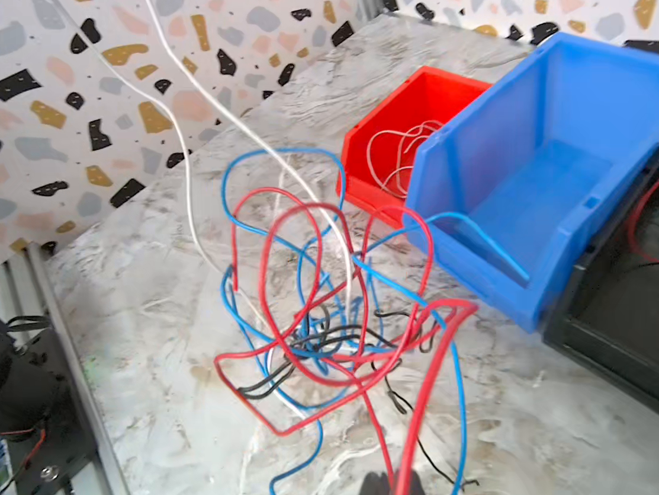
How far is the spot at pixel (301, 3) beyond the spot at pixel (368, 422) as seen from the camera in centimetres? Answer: 44.6
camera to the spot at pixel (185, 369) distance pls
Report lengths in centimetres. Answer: 44.4
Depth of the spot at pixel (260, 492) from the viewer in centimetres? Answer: 33.6
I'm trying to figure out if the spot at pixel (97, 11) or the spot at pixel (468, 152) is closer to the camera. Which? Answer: spot at pixel (468, 152)
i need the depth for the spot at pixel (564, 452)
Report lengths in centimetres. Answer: 26.5
